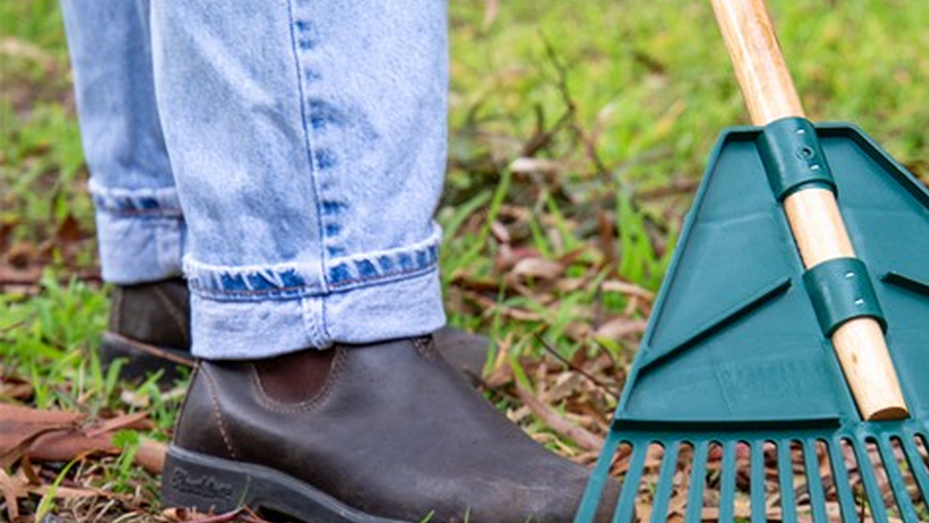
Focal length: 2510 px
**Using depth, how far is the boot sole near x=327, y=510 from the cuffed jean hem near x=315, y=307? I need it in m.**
Just about 0.13 m.

